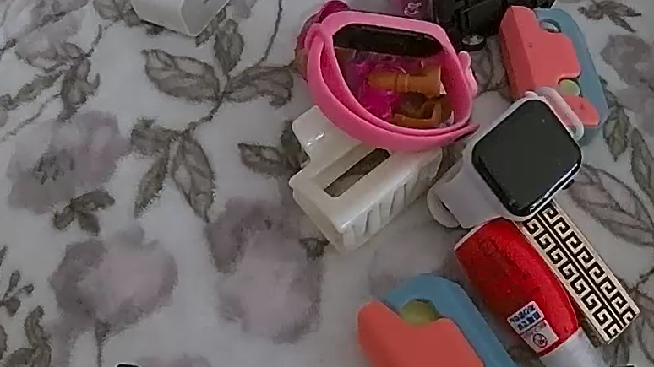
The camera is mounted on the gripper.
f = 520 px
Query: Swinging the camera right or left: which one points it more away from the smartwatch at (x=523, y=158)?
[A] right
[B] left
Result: B
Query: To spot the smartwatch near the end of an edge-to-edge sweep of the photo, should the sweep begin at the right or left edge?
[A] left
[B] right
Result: A
